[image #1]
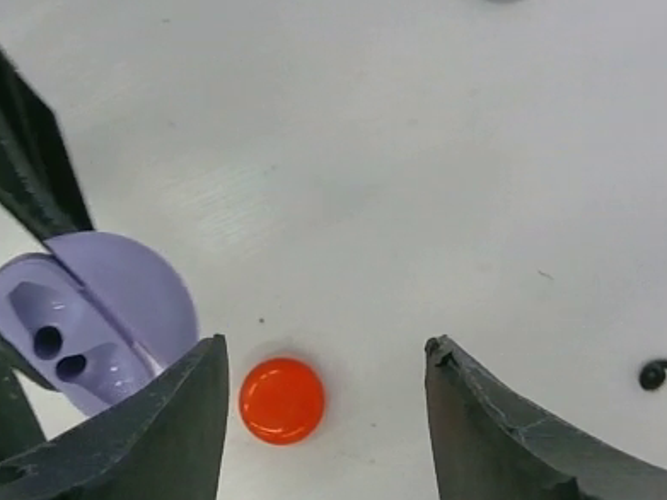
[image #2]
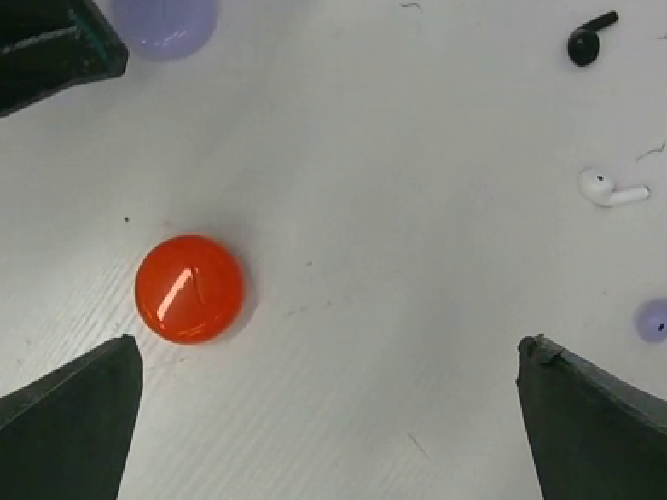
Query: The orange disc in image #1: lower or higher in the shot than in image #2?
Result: lower
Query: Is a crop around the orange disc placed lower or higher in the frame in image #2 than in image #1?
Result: higher
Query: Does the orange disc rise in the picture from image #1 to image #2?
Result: yes
